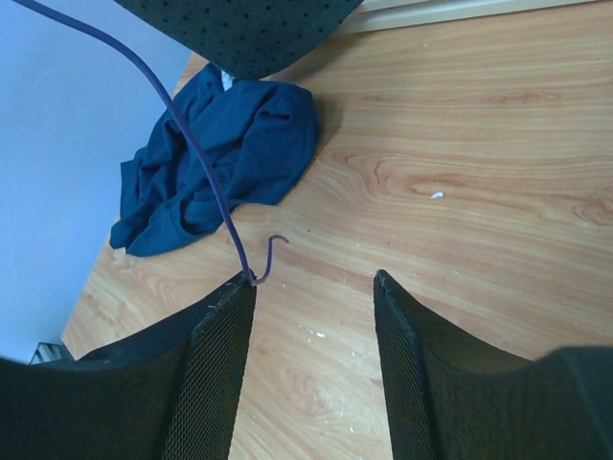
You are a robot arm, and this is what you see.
the point at column 359, row 143 or the point at column 589, row 232 farther away:
The point at column 359, row 143.
distance from camera to the point at column 250, row 172:
0.456 m.
the point at column 583, row 436 observed depth:
0.031 m.
the point at column 533, row 286 depth estimate:
0.257 m.
closest between the point at column 573, row 242 and the point at column 243, row 129:
The point at column 573, row 242.
d(the point at column 573, row 242, the point at column 359, row 143):
0.214 m.
